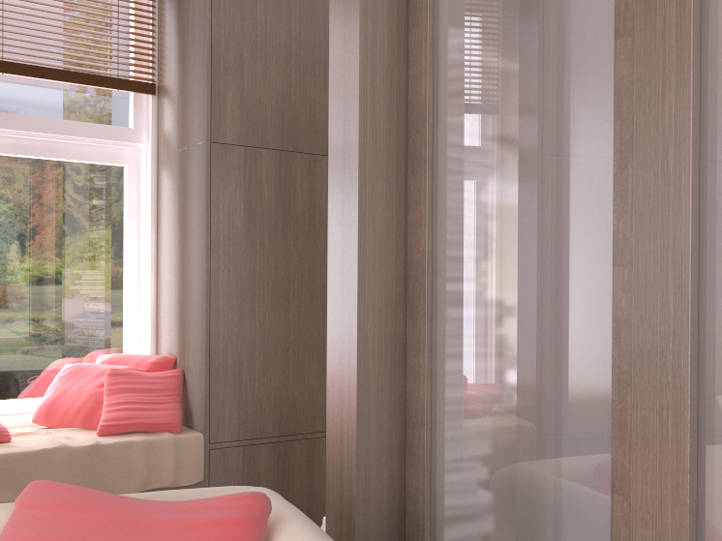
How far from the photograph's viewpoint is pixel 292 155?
13.2ft

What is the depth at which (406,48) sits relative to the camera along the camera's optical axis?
1.79 metres

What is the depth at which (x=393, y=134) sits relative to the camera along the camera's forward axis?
1.78 meters

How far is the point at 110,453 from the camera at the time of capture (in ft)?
11.6

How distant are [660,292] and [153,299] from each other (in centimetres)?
358

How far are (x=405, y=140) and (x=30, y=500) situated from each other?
0.99m

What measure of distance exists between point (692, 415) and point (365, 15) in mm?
1140

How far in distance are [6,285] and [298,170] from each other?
143 cm

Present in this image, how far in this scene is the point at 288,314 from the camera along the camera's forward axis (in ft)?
13.1

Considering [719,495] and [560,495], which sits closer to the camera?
[719,495]

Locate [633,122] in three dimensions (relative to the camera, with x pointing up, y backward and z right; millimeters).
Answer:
(190, -1087, 349)

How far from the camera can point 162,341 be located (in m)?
4.21

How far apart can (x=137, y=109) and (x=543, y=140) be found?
10.9ft

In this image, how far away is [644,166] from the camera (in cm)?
100

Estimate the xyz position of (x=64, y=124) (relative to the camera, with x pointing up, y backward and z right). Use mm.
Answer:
(678, -4110, -1376)

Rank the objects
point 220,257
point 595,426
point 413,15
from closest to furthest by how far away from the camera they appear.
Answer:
point 595,426, point 413,15, point 220,257

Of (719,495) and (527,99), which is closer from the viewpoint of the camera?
(719,495)

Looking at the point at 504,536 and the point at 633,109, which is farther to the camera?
the point at 504,536

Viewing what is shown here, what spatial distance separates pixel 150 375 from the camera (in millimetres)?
3895

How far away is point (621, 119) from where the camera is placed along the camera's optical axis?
1110 mm

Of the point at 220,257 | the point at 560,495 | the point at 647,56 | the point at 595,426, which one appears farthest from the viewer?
the point at 220,257

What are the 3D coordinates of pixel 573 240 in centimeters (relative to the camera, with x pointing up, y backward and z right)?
(4, -123, 31)

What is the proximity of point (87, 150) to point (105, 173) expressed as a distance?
14cm
